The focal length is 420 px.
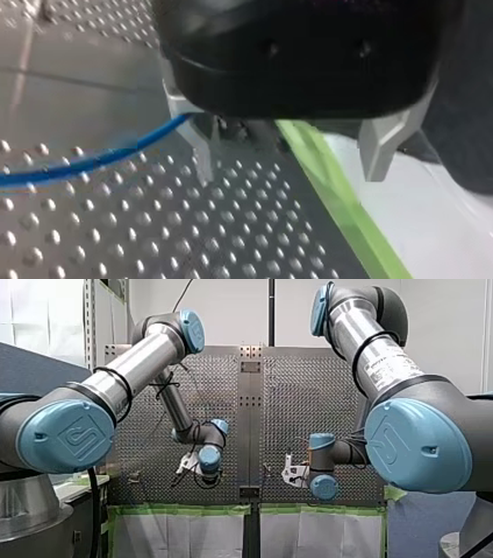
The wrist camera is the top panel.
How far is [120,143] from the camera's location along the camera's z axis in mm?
286

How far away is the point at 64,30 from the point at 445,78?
50.7 cm

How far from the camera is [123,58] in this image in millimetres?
358

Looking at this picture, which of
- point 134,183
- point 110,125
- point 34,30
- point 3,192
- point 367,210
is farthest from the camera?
point 367,210

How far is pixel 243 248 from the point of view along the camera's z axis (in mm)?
273

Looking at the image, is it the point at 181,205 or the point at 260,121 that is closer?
the point at 181,205

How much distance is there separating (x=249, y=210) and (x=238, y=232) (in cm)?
2.5

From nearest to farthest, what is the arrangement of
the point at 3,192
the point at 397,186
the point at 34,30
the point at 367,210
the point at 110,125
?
the point at 3,192 → the point at 110,125 → the point at 34,30 → the point at 367,210 → the point at 397,186

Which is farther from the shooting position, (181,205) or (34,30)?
(34,30)

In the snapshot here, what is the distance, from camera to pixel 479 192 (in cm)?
53.2

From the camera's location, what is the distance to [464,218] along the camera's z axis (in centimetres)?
47.5

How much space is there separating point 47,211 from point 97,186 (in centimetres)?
3.4

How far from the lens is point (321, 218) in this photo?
13.21 inches

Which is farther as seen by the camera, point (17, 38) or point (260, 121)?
point (260, 121)

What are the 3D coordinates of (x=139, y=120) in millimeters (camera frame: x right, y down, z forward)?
(-79, -14, 314)

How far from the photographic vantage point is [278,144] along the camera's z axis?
38.2cm

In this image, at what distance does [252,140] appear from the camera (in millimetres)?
364

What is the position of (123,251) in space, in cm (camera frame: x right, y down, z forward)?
(-6.7, 6.1, 22.9)

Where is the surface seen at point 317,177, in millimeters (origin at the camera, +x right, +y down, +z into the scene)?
(63, 34, 375)

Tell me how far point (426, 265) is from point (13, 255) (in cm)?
32.2

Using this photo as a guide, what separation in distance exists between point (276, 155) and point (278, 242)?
9.5 cm

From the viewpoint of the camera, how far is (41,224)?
218 mm

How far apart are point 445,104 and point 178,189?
0.47 metres
